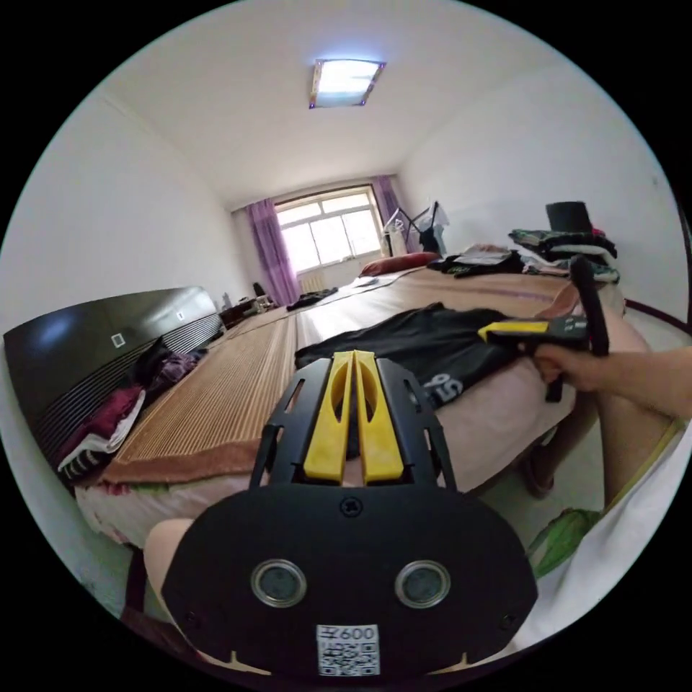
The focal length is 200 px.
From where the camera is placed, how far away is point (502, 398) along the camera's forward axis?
17.95 inches

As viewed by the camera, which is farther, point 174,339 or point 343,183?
point 343,183

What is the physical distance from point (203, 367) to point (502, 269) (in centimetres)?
263.7

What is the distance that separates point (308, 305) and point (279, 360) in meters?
1.952

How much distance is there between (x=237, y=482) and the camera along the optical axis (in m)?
0.400

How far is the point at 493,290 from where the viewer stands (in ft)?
3.460

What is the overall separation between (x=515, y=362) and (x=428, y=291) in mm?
1122

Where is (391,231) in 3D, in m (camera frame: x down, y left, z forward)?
(-4.098, -1.392, 6.014)

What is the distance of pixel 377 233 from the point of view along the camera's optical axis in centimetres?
774.5

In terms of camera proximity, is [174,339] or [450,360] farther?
[174,339]

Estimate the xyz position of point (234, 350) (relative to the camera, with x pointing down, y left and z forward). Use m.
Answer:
(-0.031, 1.019, 1.634)

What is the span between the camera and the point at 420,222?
18.229 feet

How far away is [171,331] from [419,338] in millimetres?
3205

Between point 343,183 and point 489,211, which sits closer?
point 489,211

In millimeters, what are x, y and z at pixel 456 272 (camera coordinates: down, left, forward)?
(-762, -1001, 1676)

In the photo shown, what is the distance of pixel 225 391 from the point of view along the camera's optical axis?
0.898 m

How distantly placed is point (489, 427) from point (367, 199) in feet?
31.669

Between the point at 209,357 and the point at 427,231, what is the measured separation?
243.66 inches

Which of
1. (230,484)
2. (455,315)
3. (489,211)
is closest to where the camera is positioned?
(230,484)

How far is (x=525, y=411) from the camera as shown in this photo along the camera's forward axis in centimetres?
43.4

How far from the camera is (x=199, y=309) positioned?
3288 millimetres

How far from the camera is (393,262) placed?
3231 millimetres

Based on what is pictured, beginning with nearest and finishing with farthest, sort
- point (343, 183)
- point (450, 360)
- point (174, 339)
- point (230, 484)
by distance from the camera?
point (230, 484) → point (450, 360) → point (174, 339) → point (343, 183)
